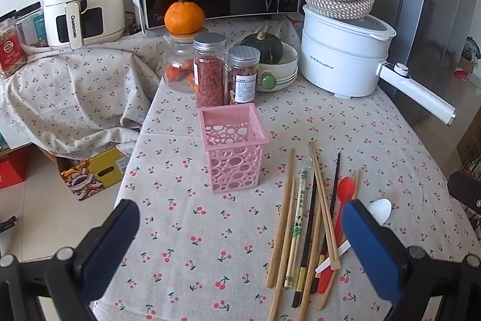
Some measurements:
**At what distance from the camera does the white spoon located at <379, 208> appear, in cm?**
29.9cm.

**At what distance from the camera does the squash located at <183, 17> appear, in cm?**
42.1cm.

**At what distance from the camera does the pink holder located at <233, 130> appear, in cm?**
34.9cm.

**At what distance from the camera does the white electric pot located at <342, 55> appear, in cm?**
45.3cm.

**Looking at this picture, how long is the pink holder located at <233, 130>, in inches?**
4.6in.

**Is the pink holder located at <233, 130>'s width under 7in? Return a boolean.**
True

